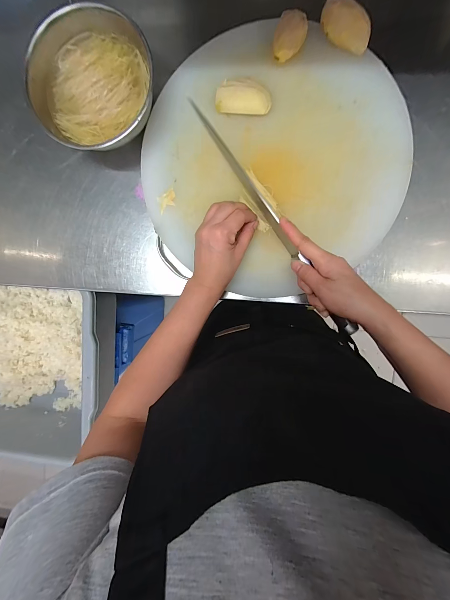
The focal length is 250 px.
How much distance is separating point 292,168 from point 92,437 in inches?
16.04

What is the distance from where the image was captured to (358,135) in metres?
0.338

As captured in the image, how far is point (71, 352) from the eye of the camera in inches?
26.06

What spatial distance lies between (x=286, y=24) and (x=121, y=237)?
0.352 metres

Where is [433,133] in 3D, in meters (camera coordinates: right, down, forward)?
(0.289, -0.231, 0.350)

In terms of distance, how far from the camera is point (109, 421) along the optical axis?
10.76 inches

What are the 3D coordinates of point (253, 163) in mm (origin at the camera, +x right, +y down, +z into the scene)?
(39, -192, 355)

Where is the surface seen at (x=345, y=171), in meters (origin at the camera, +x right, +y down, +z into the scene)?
(0.165, -0.176, 0.345)

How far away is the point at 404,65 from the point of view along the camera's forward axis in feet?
1.928

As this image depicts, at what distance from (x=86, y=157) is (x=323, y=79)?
14.49 inches

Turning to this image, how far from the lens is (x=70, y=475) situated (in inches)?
8.27

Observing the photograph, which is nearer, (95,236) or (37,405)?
(95,236)

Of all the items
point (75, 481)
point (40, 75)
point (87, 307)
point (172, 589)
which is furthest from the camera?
point (87, 307)

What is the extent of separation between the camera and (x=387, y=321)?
0.269m

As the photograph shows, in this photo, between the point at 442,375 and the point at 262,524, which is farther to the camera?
the point at 442,375

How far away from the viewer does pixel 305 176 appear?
0.349 meters

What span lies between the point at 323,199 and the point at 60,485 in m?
0.423

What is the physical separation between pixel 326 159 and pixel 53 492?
465 mm

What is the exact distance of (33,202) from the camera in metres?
0.420

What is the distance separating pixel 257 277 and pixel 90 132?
0.312 metres

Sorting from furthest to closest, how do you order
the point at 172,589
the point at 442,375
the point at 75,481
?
the point at 442,375 > the point at 75,481 > the point at 172,589

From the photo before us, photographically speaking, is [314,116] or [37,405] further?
[37,405]

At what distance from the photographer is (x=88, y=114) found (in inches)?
13.79
